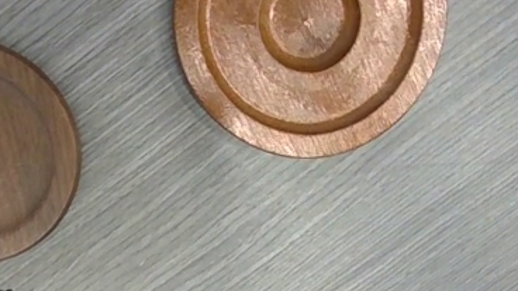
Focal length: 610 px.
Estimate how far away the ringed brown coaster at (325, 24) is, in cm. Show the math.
Real span ≈ 10.8 cm
Endpoints: (175, 24), (444, 24)
Apparent span = 444 - 175 = 269 px
Depth = focal length × real span / apparent span = 610 × 10.8 / 269 = 24.5 cm
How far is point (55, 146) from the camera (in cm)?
24.1
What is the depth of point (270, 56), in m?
0.241
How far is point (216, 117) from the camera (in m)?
0.242
